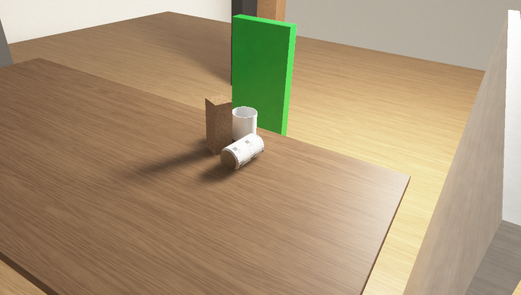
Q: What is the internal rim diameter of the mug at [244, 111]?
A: 7.5 cm
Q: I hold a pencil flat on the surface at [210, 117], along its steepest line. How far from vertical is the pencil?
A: 0 degrees
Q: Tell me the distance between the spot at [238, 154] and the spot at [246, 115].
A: 23.5 cm
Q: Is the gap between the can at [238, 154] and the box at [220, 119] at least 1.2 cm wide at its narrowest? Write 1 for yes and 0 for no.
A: 1
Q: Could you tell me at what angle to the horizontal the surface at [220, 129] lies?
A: 90 degrees
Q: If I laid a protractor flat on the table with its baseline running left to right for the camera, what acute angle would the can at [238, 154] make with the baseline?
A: 52 degrees
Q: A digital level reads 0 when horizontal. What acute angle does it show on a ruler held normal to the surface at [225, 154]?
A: 0 degrees
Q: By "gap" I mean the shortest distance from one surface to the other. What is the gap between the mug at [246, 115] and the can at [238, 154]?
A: 4.2 cm
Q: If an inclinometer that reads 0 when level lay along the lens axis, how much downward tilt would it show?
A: 31 degrees
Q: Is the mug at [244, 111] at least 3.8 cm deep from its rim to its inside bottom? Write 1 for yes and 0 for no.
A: 1
